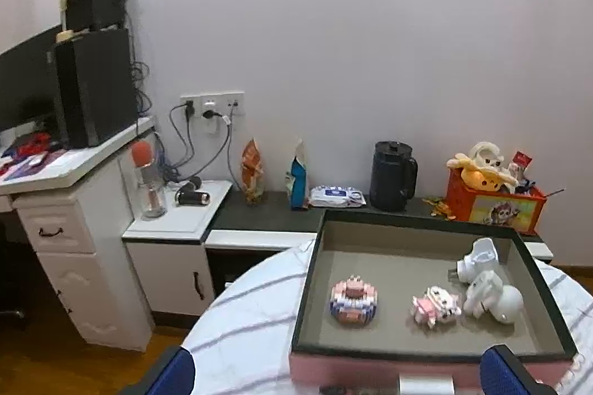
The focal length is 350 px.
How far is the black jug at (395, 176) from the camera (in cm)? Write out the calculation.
True span ≈ 15.5 cm
Edge pixels: (371, 174), (416, 179)
Apparent span = √((416 − 371)² + (179 − 174)²) = 45 px
Depth = focal length × true span / apparent span = 350 × 15.5 / 45 = 120.6 cm
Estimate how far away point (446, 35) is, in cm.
97.5
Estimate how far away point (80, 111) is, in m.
0.781
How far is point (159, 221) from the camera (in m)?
1.046
